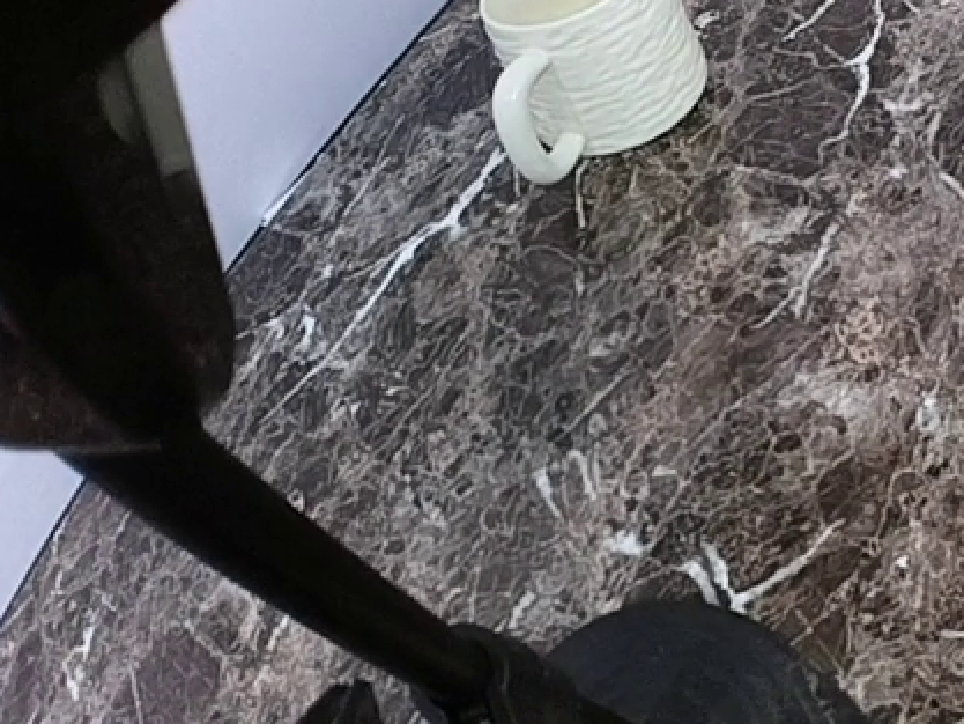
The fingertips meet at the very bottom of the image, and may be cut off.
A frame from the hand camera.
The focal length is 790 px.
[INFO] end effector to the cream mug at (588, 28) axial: 30 cm.
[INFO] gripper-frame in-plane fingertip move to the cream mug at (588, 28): Right 1 cm and up 6 cm.
